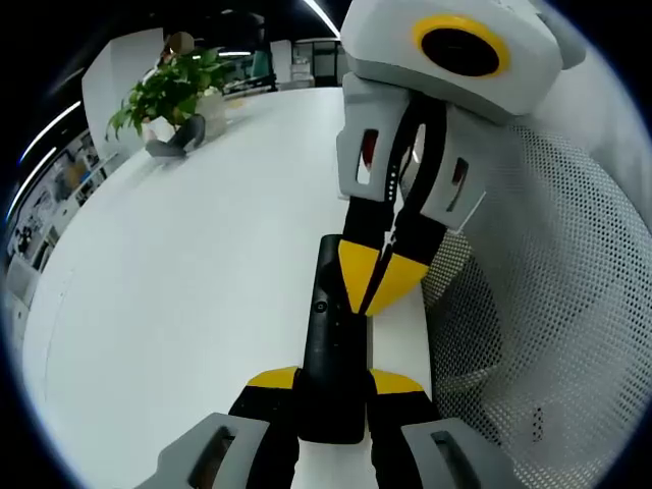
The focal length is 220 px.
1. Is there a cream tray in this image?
no
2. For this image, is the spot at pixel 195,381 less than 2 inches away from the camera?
no
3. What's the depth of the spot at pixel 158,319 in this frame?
around 5.5 inches
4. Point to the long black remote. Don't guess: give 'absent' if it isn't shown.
328,336
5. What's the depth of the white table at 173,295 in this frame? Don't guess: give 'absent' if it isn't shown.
around 6.1 inches
